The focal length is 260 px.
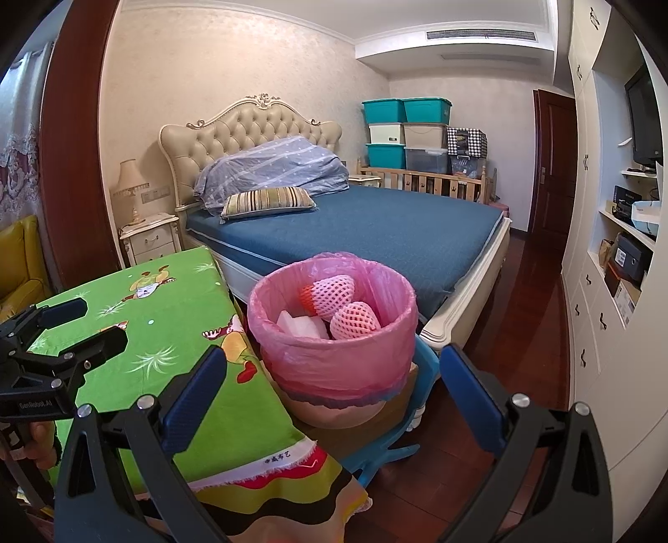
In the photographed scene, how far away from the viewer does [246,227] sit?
4.090ft

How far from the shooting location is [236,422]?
19.7 centimetres

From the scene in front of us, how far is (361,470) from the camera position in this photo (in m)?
0.50

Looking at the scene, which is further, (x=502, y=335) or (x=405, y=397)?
(x=502, y=335)

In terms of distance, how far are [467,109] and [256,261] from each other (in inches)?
145.35

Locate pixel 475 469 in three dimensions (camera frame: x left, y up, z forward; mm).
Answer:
(-489, -665, 592)

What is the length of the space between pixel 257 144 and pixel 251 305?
228.0 centimetres

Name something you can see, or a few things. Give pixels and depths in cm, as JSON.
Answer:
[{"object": "green cartoon cloth", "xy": [167, 359], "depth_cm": 26.2}, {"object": "pink bag", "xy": [334, 347], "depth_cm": 26.0}, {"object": "blue plastic stool", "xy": [422, 376], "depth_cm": 51.9}]

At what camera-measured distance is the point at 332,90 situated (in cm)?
267.0

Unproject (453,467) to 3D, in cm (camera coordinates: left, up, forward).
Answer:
(-41.1, -65.2, 62.4)

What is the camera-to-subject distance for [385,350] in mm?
274

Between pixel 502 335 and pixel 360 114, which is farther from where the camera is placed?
pixel 360 114

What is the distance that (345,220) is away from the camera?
4.185 feet

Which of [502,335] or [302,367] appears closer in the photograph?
[302,367]

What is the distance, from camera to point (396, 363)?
289 mm

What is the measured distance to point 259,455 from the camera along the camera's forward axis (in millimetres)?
174

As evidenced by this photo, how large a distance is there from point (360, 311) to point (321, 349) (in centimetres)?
13.4

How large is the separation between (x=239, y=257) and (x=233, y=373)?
1.09 m
